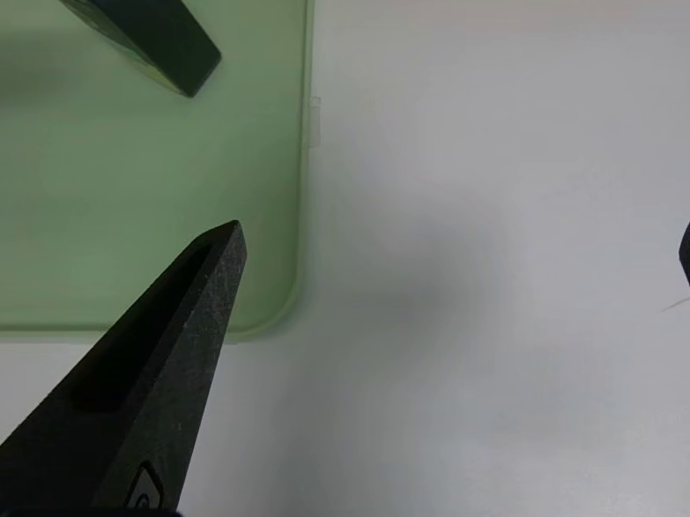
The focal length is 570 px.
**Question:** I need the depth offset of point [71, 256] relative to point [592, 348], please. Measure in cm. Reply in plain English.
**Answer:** How much farther point [71, 256] is than point [592, 348] from the camera: 6.4 centimeters.

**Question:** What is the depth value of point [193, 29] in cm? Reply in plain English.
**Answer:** The scene depth at point [193, 29] is 31.3 centimeters.

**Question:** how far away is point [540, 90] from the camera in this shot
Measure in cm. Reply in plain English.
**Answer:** Seen from the camera, point [540, 90] lies at a depth of 31.3 centimeters.

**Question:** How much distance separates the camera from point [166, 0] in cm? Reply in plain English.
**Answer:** Point [166, 0] lies at roughly 28.7 centimeters from the camera.

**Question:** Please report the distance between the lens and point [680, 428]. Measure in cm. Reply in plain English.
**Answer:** The camera sees point [680, 428] at a depth of 26.5 centimeters.

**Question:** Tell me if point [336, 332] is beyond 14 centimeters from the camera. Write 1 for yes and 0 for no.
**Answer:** 1

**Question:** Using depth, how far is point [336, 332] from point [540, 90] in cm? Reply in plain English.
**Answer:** A string stretched from point [336, 332] to point [540, 90] would measure 17.7 centimeters.

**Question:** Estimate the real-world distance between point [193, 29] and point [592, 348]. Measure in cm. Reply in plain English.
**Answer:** A string stretched from point [193, 29] to point [592, 348] would measure 26.7 centimeters.

